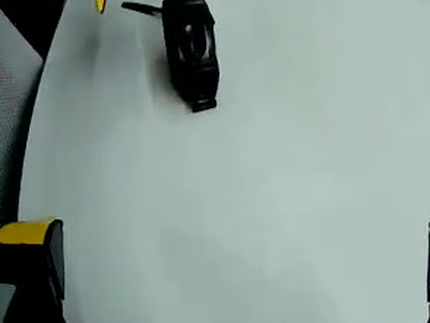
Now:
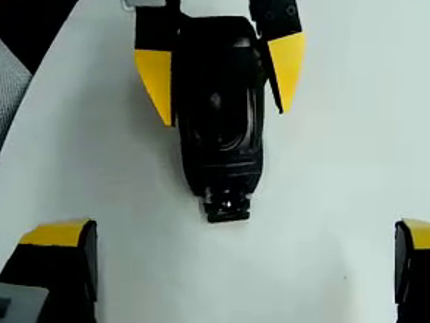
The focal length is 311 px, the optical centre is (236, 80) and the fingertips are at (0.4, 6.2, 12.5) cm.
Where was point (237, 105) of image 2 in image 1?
[201, 37]
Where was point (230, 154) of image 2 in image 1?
[199, 61]
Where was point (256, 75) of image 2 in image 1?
[209, 17]
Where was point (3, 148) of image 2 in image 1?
[33, 111]
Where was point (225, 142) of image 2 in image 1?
[196, 51]
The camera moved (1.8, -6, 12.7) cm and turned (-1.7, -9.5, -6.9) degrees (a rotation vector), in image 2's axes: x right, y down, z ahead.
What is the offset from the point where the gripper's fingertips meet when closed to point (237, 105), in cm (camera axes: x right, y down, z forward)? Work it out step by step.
Same point in image 1: (201, 37)
Lens distortion: small
With the camera's turn undone = (201, 37) rotated by (1.7, 9.5, 6.9) degrees = (259, 27)
Parallax in y = 27 - 105 = -78 px
Pixels from centre = 27 - 80 = -53 px
Depth = (focal length × move down - pixels from centre × move ahead) / parallax = (311 × (-6) - (-53) × 12.7) / (-78) = (-1866 - (-673.1)) / (-78) = -1192.9 / (-78) = 15.3 cm
Right of the camera = (x - centre x) × depth / focal length = (237 - 236) × 15.3 / 311 = 0.0 cm
Down from the camera = (y - centre y) × depth / focal length = (105 - 80) × 15.3 / 311 = 1.2 cm
From the fingertips = (right, down, depth) - fingertips = (0.0, 1.2, 15.3) - (0.4, 6.2, 12.5) = (-0.4, -5.0, 2.8) cm
Would the fingertips close on that exact spot? no
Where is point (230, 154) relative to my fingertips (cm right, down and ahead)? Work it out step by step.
Same point in image 1: (199, 61)
Lens distortion: small
With the camera's turn undone = (199, 61) rotated by (1.7, 9.5, 6.9) degrees = (254, 51)
Parallax in y = 51 - 154 = -103 px
Pixels from centre = 51 - 80 = -29 px
Depth = (focal length × move down - pixels from centre × move ahead) / parallax = (311 × (-6) - (-29) × 12.7) / (-103) = (-1866 - (-368.3)) / (-103) = -1497.7 / (-103) = 14.5 cm
Right of the camera = (x - centre x) × depth / focal length = (230 - 236) × 14.5 / 311 = -0.3 cm
Down from the camera = (y - centre y) × depth / focal length = (154 - 80) × 14.5 / 311 = 3.5 cm
From the fingertips = (right, down, depth) - fingertips = (-0.3, 3.5, 14.5) - (0.4, 6.2, 12.5) = (-0.7, -2.7, 2.0) cm
Would the fingertips close on that exact spot? no
